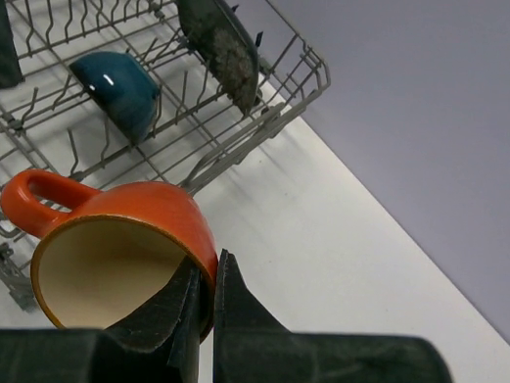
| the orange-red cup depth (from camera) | 15.5 centimetres |
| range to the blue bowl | 44.1 centimetres |
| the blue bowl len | 10.5 centimetres |
